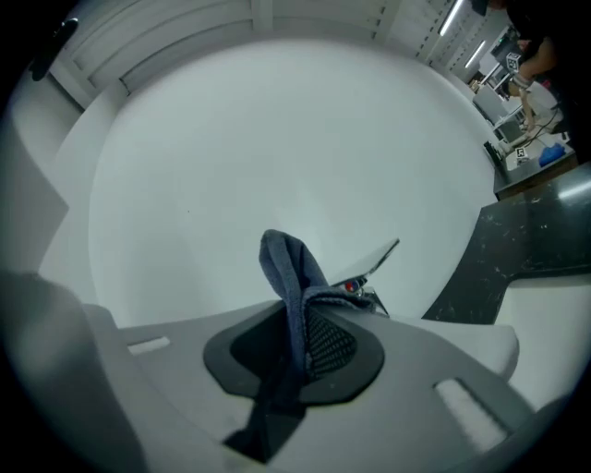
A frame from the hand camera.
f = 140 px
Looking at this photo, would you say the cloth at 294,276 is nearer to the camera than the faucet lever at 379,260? yes
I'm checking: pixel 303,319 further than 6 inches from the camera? no
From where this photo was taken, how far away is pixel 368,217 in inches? 8.9 inches
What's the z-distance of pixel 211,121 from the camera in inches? 10.2 inches
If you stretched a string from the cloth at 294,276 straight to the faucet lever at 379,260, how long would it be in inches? 7.0 inches
